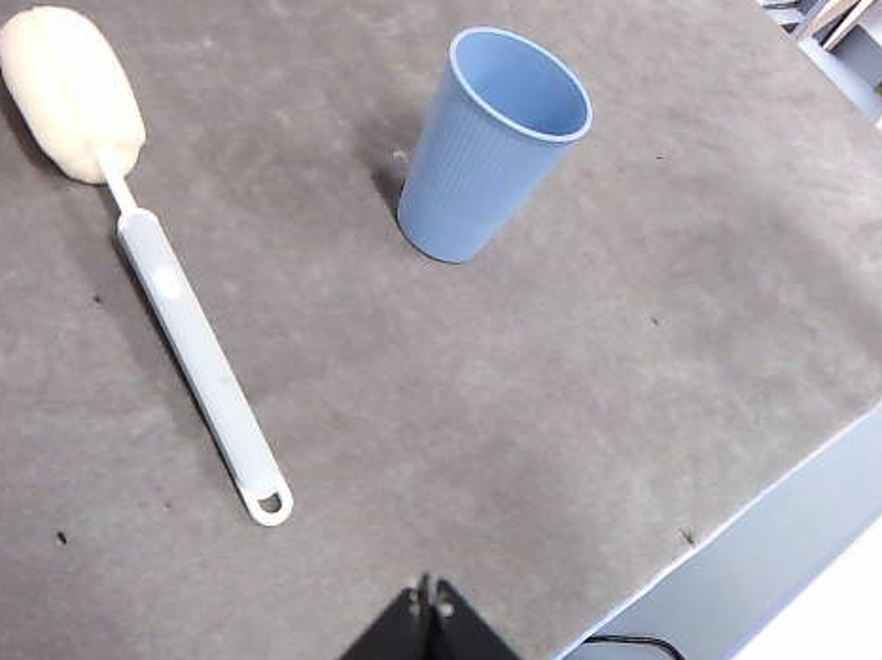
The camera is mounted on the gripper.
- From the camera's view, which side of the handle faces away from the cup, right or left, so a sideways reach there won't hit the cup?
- left
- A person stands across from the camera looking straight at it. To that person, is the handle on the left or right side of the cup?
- right
